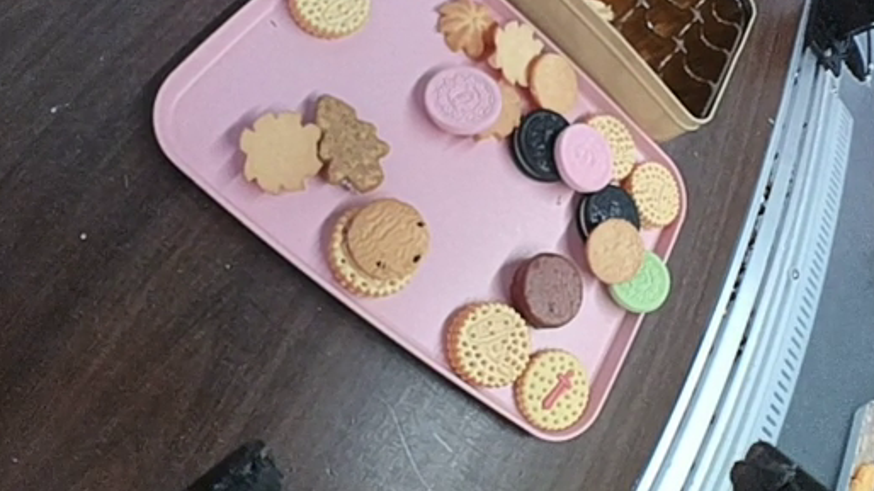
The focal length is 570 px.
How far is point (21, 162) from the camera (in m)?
0.215
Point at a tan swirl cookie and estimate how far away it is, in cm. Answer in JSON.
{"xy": [278, 146], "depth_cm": 27.2}
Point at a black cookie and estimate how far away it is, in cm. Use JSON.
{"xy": [534, 138], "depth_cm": 35.3}
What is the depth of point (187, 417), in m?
0.230
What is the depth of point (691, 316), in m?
0.401
